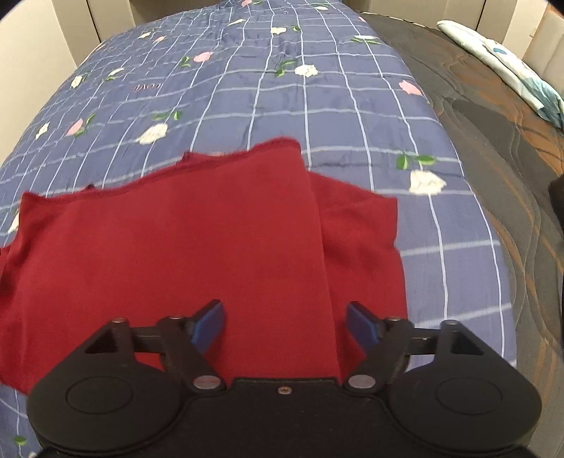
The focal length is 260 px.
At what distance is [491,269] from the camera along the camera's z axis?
199 millimetres

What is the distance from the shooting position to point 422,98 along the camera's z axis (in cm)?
32.3

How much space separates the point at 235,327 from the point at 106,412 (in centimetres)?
13.7

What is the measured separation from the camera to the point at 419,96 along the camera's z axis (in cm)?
32.3

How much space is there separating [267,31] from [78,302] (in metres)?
0.638

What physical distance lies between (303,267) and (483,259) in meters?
0.181

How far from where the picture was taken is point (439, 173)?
26.2 centimetres

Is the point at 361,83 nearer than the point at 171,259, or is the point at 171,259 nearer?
the point at 171,259

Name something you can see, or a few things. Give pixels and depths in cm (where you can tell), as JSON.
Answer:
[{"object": "bedspread", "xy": [282, 88], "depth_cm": 33.2}, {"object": "pale patterned cloth", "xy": [510, 63]}, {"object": "garment", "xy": [176, 246], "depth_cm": 20.9}]

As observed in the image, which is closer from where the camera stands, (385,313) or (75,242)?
(385,313)

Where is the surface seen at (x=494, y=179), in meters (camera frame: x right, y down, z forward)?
(0.329, -0.100, 0.310)

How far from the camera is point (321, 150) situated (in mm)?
274

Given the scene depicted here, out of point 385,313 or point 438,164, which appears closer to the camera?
point 385,313

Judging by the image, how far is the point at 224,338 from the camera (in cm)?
17.0

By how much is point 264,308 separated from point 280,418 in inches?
5.27

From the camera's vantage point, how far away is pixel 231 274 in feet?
0.630

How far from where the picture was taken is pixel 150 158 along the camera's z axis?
0.286 m

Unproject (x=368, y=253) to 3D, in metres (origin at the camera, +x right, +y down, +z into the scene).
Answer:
(0.063, 0.008, 0.194)
